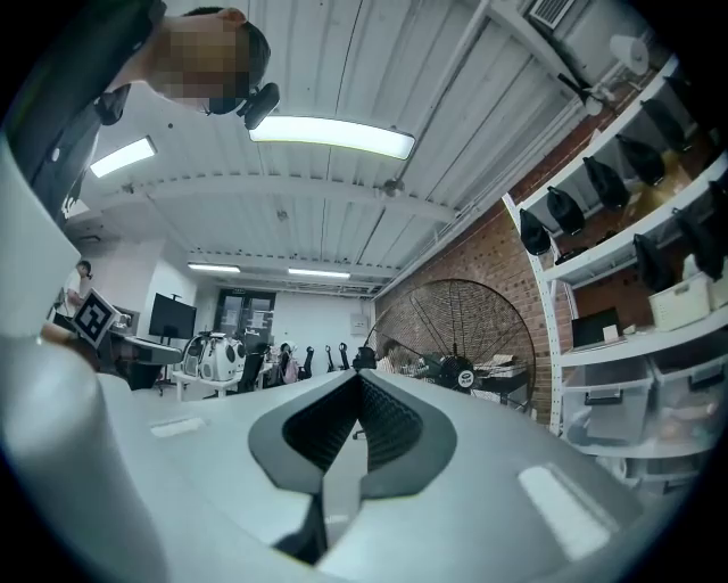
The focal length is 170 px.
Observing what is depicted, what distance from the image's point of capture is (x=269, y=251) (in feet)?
9.977

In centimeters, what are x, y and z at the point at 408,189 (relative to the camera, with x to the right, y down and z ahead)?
(53.4, -112.8, 182.9)

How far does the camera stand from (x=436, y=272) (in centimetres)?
246.3

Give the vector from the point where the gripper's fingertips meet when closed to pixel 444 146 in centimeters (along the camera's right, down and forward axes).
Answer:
(77.1, -137.1, 116.5)

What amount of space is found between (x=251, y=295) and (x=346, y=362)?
115.42 inches

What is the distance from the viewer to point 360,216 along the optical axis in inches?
89.71

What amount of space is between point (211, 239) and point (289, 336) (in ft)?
8.906

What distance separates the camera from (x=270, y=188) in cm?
152.4

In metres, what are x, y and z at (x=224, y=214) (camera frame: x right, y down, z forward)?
(-2.031, -1.041, 2.008)

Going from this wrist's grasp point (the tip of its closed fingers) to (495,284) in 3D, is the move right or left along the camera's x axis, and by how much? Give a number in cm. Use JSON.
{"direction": "right", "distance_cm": 133.6}

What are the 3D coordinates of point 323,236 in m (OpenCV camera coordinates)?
(-0.644, -0.802, 2.688)

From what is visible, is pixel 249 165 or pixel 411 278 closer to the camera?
pixel 249 165

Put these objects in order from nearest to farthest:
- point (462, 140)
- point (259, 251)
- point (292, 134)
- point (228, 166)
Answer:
point (292, 134)
point (462, 140)
point (228, 166)
point (259, 251)

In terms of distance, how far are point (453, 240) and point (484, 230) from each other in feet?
1.661

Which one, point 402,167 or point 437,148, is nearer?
point 437,148

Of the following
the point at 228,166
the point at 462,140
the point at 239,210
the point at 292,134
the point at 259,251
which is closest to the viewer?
the point at 292,134

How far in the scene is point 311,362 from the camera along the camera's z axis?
389.1 centimetres

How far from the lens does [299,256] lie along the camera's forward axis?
3.291 metres

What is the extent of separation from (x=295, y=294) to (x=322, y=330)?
3.831ft

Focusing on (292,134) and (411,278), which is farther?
(411,278)

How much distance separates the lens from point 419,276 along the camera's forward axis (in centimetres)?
292.4

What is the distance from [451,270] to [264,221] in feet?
8.998

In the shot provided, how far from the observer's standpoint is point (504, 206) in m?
1.352

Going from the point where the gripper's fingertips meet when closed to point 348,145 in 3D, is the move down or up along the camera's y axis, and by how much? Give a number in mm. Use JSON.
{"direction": "up", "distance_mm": 1045}

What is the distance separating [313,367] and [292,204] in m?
3.568

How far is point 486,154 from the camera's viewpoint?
124.8 centimetres

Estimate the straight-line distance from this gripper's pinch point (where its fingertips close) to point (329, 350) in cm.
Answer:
427.2
